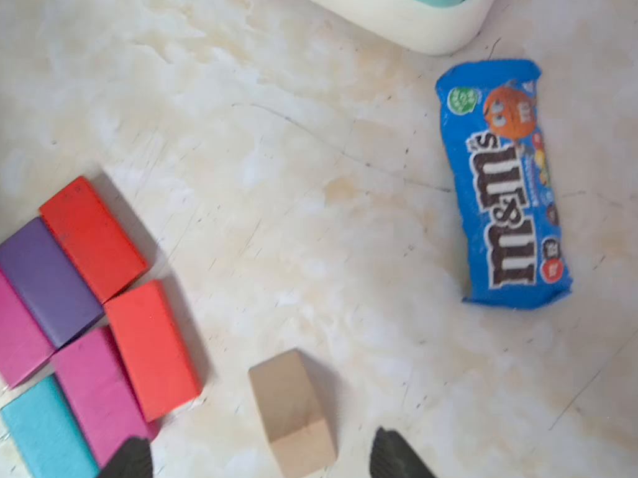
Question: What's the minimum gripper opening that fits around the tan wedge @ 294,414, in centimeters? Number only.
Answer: 3.2

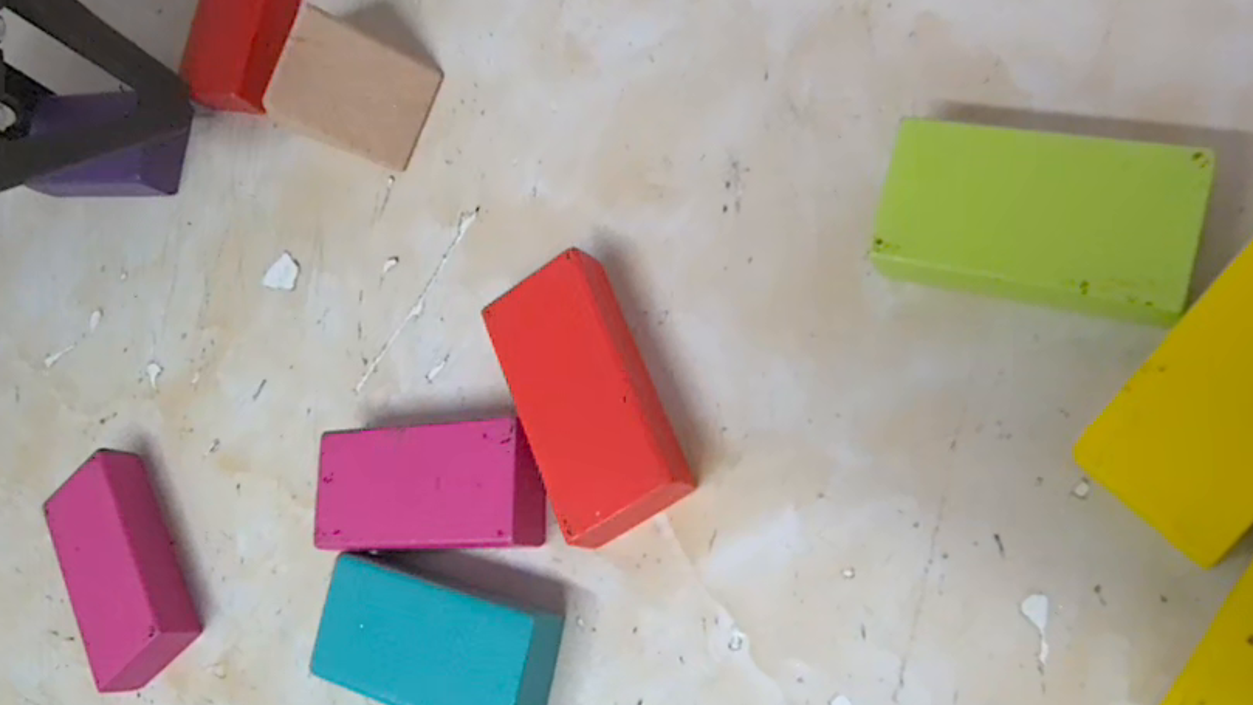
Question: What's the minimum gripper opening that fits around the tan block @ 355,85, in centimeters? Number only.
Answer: 4.1

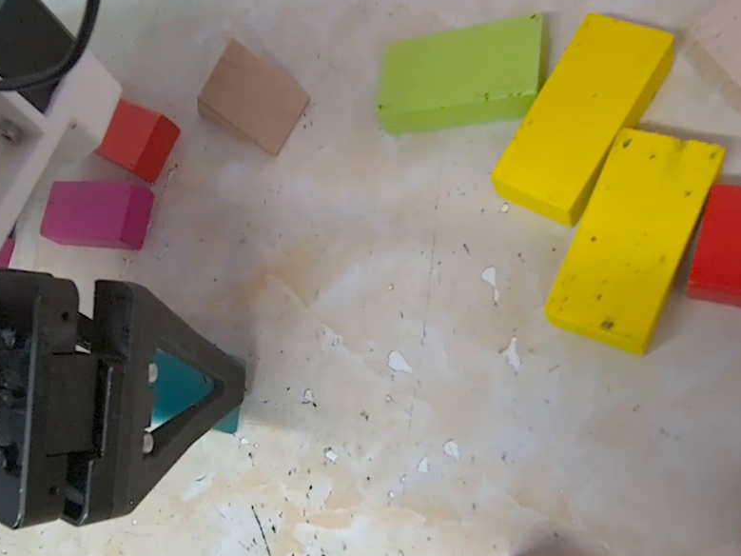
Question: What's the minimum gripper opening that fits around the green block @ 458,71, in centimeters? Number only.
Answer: 3.4

